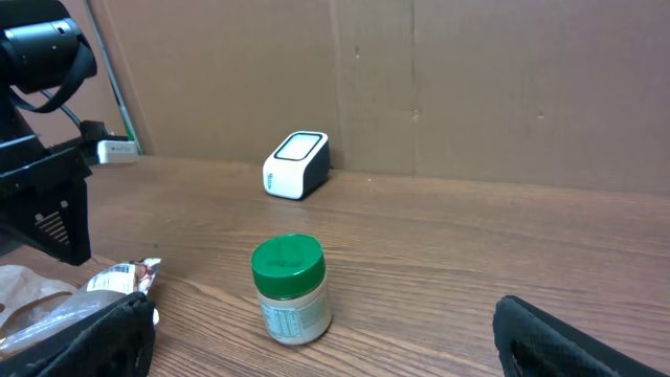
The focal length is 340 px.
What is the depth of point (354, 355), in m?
0.302
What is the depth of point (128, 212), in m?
0.632
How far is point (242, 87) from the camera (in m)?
0.747
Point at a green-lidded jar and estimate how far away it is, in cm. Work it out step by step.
Position in the image: (287, 260)
Opposite edges: (283, 236), (301, 343)
Apparent size = √((301 − 283)² + (343 − 236)²) = 109 px
Physical size ≈ 10.0 cm
Depth = focal length × physical size / apparent size = 340 × 10.0 / 109 = 31.2 cm
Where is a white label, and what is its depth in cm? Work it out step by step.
Position in the image: (115, 279)
Opposite edges: (92, 279), (134, 279)
Apparent size = 134 − 92 = 42 px
Physical size ≈ 4.1 cm
Depth = focal length × physical size / apparent size = 340 × 4.1 / 42 = 33.2 cm
